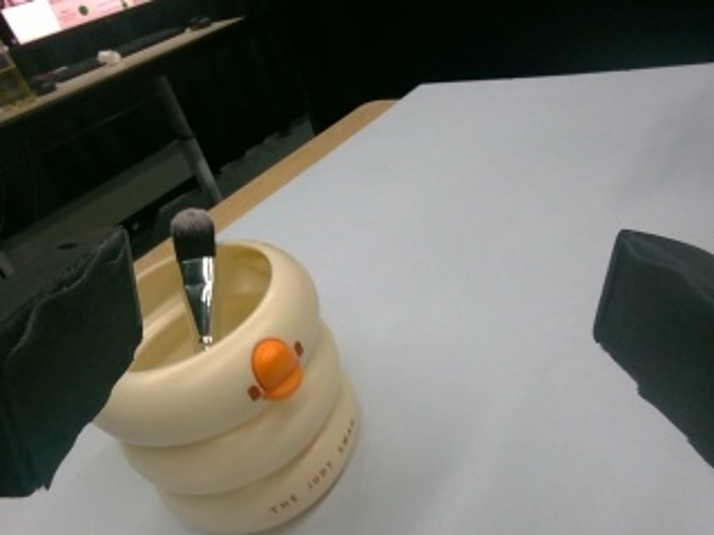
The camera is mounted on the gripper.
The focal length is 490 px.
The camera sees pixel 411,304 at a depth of three hundred eleven millimetres.
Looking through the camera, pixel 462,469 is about two hundred thirteen millimetres away.
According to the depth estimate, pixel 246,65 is two thousand four hundred thirty-two millimetres from the camera.
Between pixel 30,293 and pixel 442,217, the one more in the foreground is pixel 30,293.
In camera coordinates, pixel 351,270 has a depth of three hundred fifty-nine millimetres.
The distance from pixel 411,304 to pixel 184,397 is one hundred seventy-nine millimetres.
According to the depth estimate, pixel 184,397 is one hundred fifty-nine millimetres from the camera.
